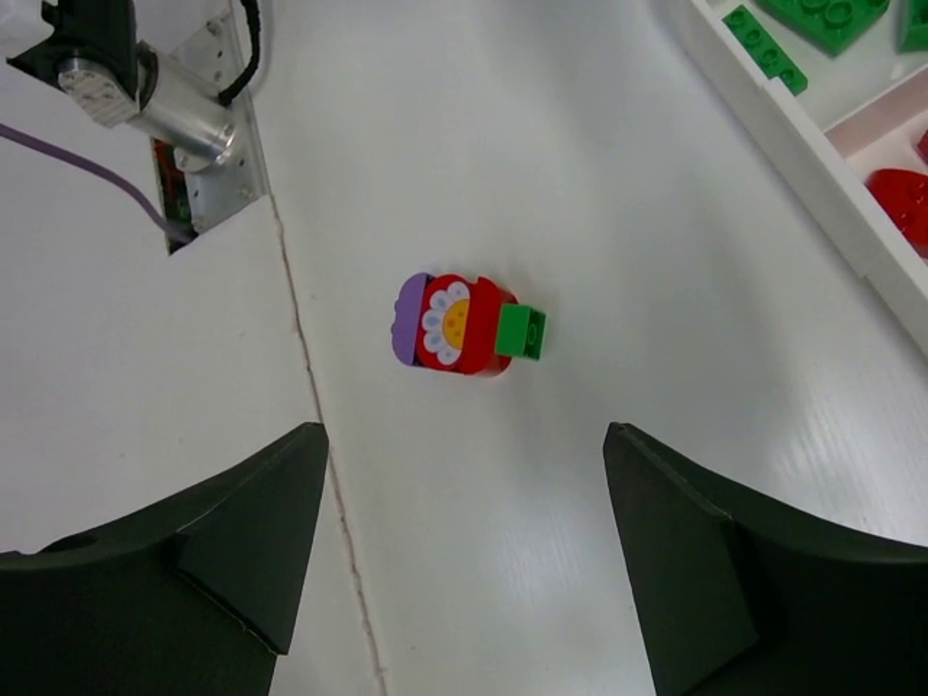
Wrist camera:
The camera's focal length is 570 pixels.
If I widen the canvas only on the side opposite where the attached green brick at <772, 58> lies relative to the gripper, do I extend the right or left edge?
left
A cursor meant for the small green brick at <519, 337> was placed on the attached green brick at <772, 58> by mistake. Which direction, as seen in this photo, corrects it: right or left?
left
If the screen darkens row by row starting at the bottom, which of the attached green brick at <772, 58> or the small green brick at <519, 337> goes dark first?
the small green brick
